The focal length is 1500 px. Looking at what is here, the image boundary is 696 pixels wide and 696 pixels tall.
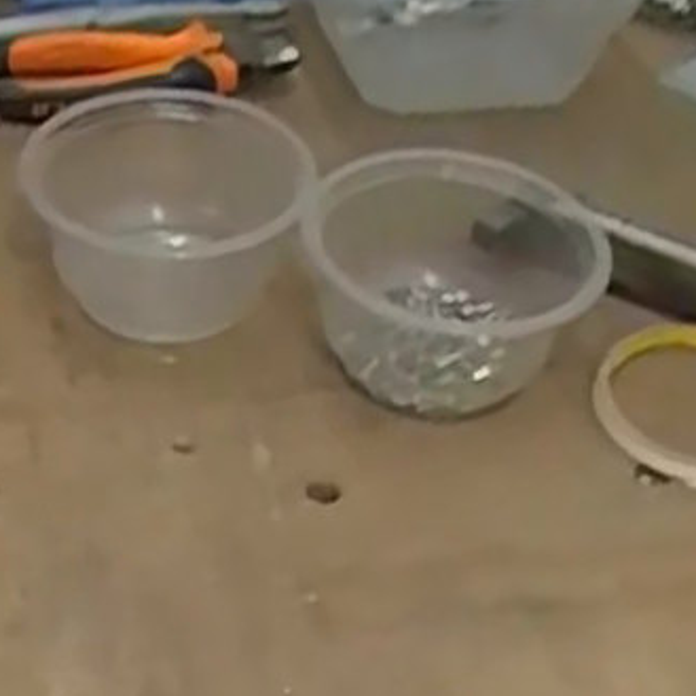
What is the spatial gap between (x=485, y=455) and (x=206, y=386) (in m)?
0.111

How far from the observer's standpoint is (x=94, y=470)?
21.39 inches

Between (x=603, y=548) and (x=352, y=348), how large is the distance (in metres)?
0.129

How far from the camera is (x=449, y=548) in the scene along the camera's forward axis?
1.774 ft

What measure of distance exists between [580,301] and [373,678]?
162 mm

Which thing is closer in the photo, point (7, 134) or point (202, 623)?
point (202, 623)

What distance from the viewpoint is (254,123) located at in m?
0.621

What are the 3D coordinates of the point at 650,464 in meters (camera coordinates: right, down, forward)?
(0.115, 0.045, 0.591)

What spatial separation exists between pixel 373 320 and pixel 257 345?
4.8cm

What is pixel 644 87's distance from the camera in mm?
785

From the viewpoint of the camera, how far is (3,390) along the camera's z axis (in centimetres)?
56.5

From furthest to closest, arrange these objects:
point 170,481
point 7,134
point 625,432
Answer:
point 7,134 > point 625,432 > point 170,481

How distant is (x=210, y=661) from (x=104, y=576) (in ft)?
0.162

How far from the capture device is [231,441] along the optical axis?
56.5 centimetres

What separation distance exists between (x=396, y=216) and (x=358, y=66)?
21.5cm

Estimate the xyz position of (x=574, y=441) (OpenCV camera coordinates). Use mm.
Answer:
(87, 36, 593)

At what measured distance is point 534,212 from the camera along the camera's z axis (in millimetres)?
651

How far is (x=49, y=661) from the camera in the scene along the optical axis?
479mm

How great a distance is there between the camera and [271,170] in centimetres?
62.8

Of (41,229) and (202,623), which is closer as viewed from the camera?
(202,623)

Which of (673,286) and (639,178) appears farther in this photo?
(639,178)

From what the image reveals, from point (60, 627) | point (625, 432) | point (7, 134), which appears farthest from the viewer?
point (7, 134)

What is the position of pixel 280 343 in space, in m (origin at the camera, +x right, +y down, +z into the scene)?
(-0.027, -0.002, 0.607)
